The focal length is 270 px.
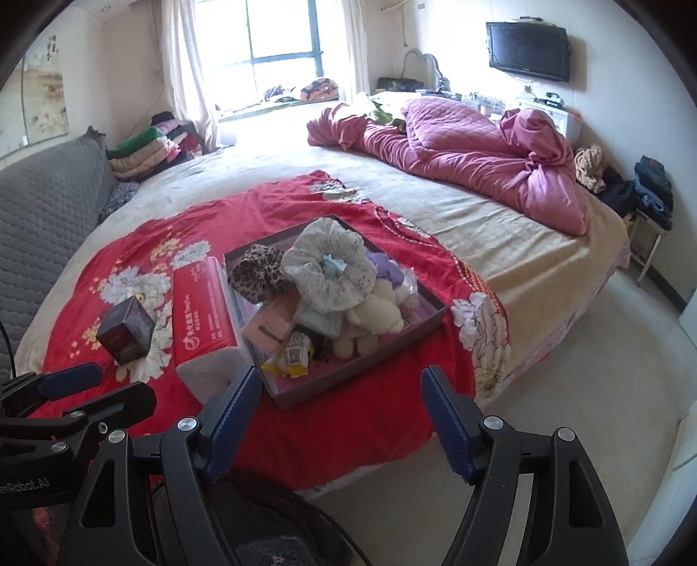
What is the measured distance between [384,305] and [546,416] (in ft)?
2.593

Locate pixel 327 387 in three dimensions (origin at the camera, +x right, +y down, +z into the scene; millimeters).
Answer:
(-17, 95, 274)

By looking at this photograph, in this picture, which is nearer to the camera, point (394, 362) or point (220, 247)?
point (394, 362)

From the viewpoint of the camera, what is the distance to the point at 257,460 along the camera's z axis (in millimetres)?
240

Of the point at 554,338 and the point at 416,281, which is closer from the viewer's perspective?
the point at 416,281

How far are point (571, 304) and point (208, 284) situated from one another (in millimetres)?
629

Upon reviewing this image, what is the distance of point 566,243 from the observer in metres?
0.435

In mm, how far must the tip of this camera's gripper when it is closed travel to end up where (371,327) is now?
139

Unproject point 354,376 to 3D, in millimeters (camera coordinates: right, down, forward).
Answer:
(12, 86, 286)

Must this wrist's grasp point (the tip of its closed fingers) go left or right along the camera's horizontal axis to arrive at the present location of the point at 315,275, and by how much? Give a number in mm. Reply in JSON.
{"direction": "left", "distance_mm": 26}

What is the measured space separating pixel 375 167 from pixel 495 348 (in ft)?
2.386

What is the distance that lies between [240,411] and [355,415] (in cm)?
19.4

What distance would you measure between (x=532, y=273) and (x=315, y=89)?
312.8cm

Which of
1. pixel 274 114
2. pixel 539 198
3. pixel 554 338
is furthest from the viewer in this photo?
pixel 274 114

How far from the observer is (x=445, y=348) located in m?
0.303

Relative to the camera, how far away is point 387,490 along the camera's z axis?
580mm

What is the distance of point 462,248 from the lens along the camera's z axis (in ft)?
1.463

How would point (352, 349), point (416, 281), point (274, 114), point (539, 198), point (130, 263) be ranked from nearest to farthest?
1. point (352, 349)
2. point (416, 281)
3. point (539, 198)
4. point (130, 263)
5. point (274, 114)

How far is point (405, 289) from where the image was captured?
303mm

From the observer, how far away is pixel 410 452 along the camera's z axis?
0.966ft

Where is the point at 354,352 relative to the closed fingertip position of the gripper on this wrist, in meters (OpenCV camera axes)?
(0.011, 0.023, 0.166)

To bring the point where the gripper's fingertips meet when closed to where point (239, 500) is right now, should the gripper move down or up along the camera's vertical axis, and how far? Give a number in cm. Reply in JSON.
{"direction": "down", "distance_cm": 13.9}

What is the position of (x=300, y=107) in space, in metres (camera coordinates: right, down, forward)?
(-0.485, -2.138, 2.445)

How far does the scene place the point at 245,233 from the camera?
0.554m

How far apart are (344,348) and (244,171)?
0.987m

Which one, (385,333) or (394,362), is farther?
(394,362)

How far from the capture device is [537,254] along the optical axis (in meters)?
0.418
